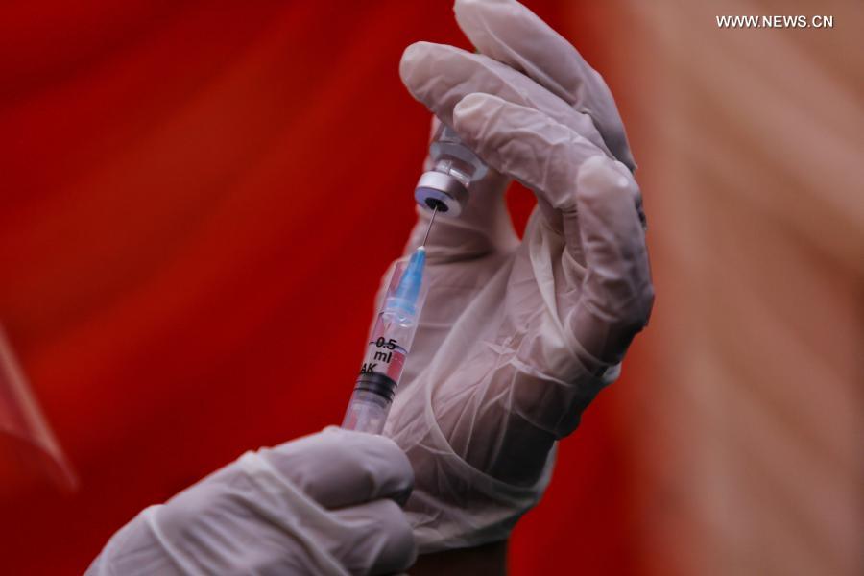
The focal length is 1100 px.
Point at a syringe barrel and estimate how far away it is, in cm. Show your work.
Pixel: (384, 358)
Edges: (361, 431), (415, 256)
Apparent span = sqrt((415 - 361)**2 + (431 - 256)**2) = 183 px
Real span ~ 4.8 cm
Depth = focal length * real span / apparent span = 1100 * 4.8 / 183 = 28.9 cm
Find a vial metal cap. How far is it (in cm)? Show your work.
Pixel: (441, 193)
Edges: (417, 182), (465, 204)
Apparent span = sqrt((465 - 417)**2 + (204 - 182)**2) = 53 px
Real span ~ 1.4 cm
Depth = focal length * real span / apparent span = 1100 * 1.4 / 53 = 29.1 cm
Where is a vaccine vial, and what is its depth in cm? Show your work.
Pixel: (448, 174)
Edges: (441, 214), (455, 132)
Apparent span = sqrt((455 - 441)**2 + (214 - 132)**2) = 83 px
Real span ~ 2.3 cm
Depth = focal length * real span / apparent span = 1100 * 2.3 / 83 = 30.5 cm
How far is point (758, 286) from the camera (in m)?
0.411
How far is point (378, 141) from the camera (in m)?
0.449
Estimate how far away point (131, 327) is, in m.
0.409
